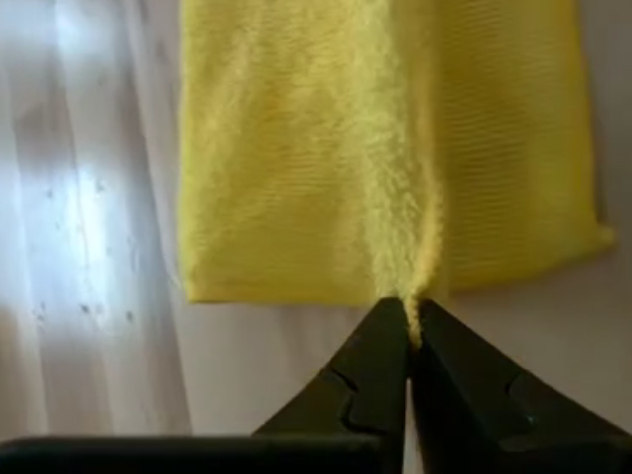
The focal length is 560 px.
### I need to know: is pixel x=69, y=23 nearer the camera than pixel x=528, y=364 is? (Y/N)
N.

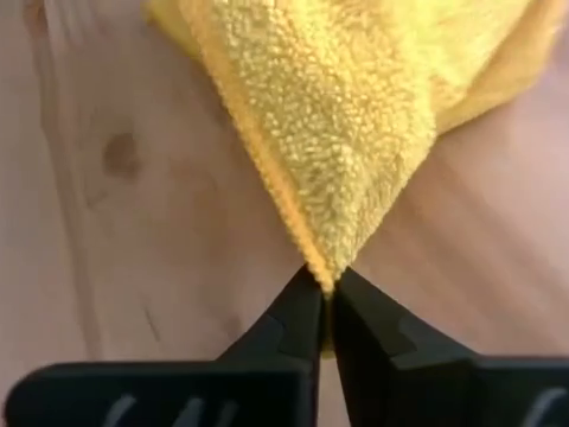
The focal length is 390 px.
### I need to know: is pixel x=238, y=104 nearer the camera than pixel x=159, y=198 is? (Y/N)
Y.

